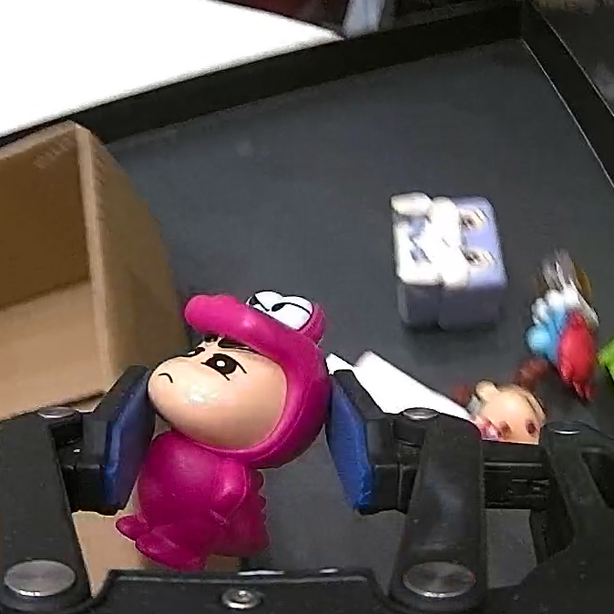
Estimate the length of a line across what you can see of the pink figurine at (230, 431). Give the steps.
Actual size ≈ 2.7 cm
Opposite edges: (162, 416), (305, 449)
Size in the image = √((305 - 162)² + (449 - 416)²) = 147 px
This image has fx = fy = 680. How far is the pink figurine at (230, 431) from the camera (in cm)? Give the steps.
Distance = focal length · actual size / size in the image = 680 · 2.7 / 147 = 12.5 cm
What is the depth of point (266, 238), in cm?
34.4
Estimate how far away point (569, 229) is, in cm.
30.4
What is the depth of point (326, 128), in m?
0.379
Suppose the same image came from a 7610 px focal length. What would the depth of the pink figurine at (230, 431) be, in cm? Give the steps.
Distance = focal length · actual size / size in the image = 7610 · 2.7 / 147 = 139.8 cm
